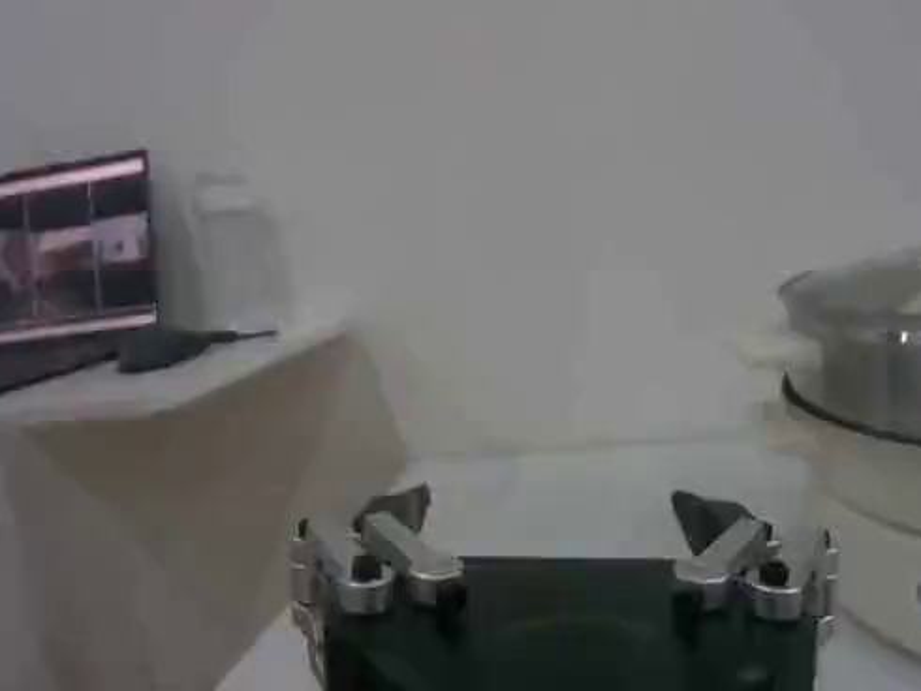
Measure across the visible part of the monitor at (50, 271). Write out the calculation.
True span ≈ 23.6 cm
Edges: (33, 169), (61, 334)
Span in pixels = √((61 - 33)² + (334 - 169)²) = 167 px
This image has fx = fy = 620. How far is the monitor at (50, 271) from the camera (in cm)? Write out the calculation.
Distance from the camera = focal length · true span / span in pixels = 620 · 23.6 / 167 = 87.6 cm
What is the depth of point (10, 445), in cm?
100.6
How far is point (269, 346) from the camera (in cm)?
69.2
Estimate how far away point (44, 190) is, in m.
0.860
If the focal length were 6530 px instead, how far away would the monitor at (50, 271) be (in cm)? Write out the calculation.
Distance from the camera = focal length · true span / span in pixels = 6530 · 23.6 / 167 = 922.8 cm
